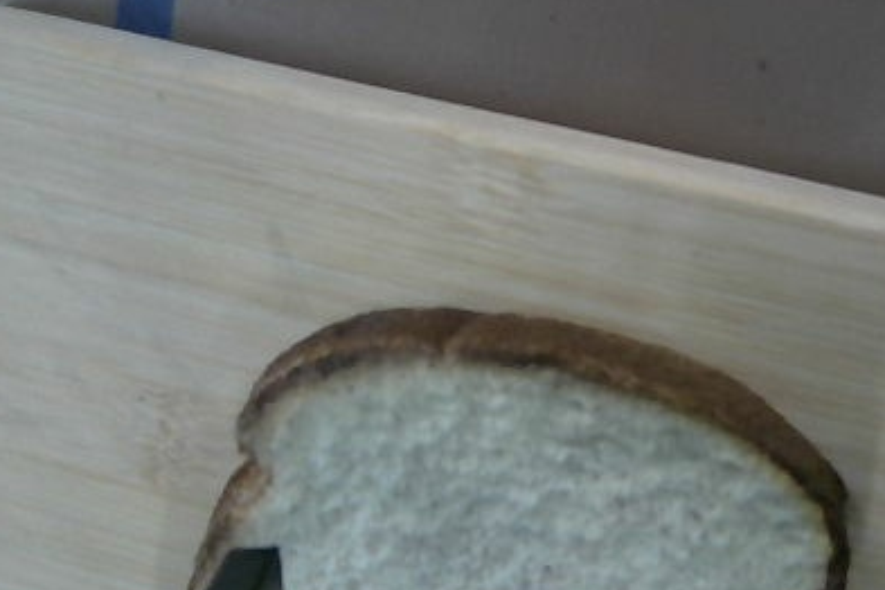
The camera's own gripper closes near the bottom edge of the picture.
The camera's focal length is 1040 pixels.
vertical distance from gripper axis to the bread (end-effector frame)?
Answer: 12mm up
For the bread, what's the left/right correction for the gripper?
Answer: 9mm to the left
